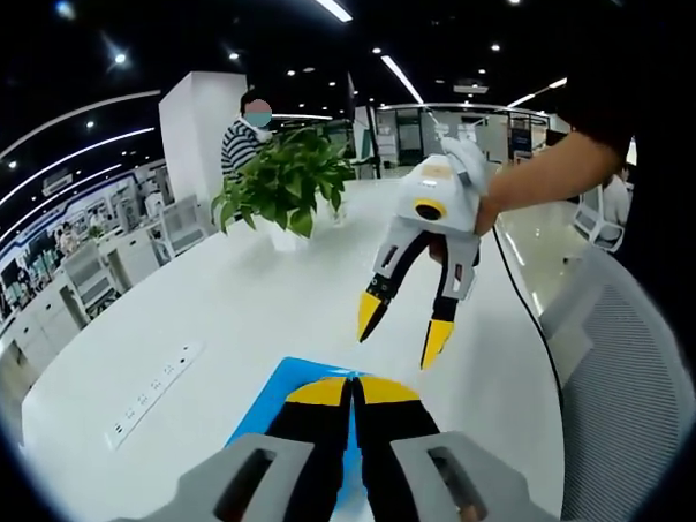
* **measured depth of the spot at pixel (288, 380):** 0.28m.
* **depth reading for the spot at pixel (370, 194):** 1.29m.
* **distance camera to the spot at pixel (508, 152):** 4.61m.
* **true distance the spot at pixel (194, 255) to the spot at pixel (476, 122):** 6.36m.
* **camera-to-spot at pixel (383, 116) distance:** 5.40m.
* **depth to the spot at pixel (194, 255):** 0.84m.
